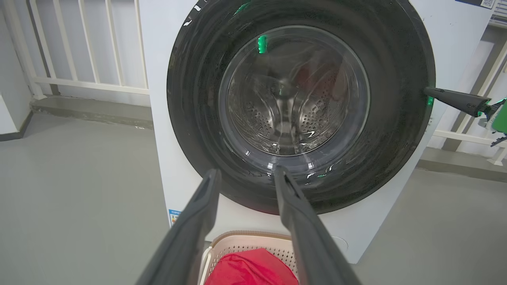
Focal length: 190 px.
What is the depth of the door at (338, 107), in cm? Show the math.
Physical span ≈ 45.7 cm
Opposite edges: (168, 107), (431, 107)
Apparent span = 431 - 168 = 263 px
Depth = focal length * physical span / apparent span = 190 * 45.7 / 263 = 33.0 cm
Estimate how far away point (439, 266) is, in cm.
58.2
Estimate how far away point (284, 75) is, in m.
0.375
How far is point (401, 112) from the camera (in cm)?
31.8
